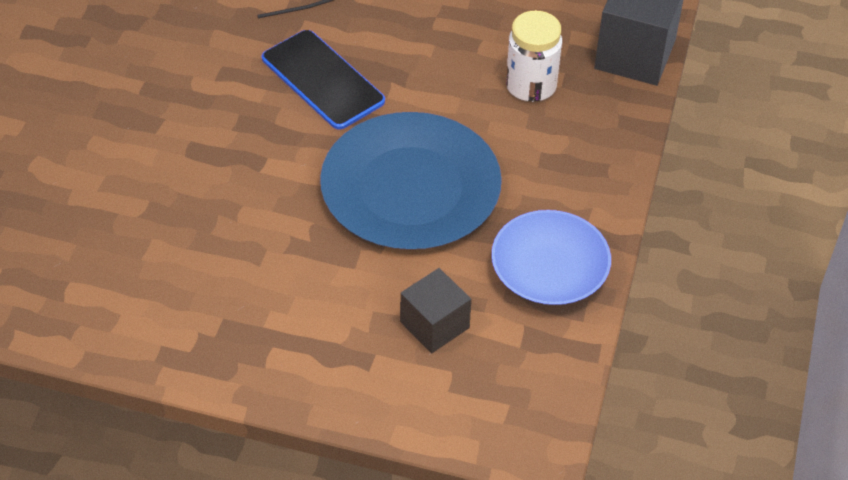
Less than 2 m between the lens and the block at x=435, y=310? Return a boolean.
True
Estimate depth: the bowl at x=551, y=257. [m] Just the number.
1.67
How far is the box at x=637, y=38 from me, looking through this camera? [m] Just the number.
1.79
